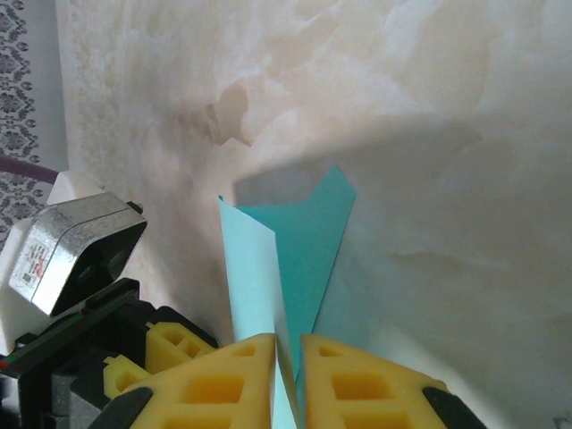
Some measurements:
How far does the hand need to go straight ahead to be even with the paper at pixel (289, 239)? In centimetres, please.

4.0 centimetres.

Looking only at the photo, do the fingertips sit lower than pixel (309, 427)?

No.

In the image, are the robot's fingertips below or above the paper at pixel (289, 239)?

Below.

